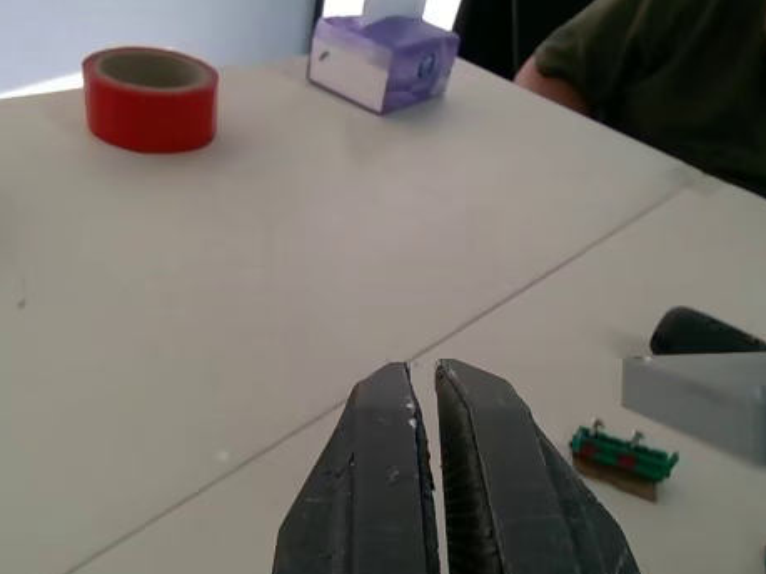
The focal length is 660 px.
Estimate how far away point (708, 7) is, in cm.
82.0
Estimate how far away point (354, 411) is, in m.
0.079
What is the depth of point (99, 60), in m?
0.475
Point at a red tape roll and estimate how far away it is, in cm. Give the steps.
Position in the image: (149, 95)
Opposite edges: (84, 100), (217, 100)
Size in the image = 217 − 84 = 133 px
Actual size ≈ 9.3 cm
Depth = focal length × actual size / size in the image = 660 × 9.3 / 133 = 46.2 cm
